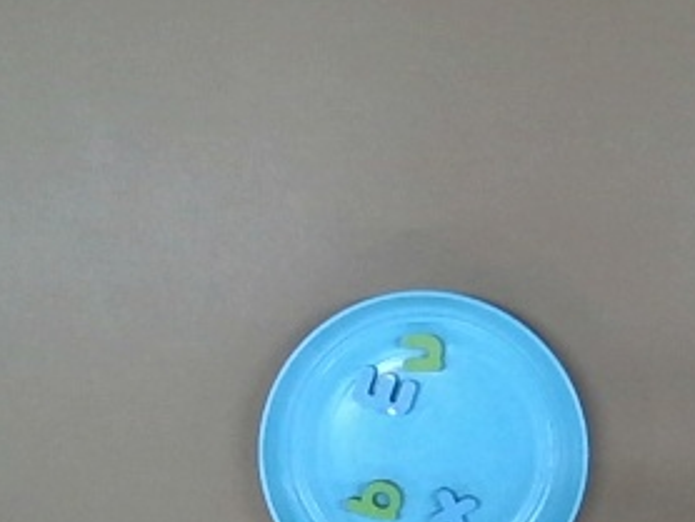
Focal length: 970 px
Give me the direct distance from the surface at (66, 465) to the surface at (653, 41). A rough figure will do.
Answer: 0.46 metres
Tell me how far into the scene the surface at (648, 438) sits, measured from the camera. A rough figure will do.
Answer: 0.59 metres
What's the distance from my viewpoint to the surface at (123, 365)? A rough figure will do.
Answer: 0.63 metres
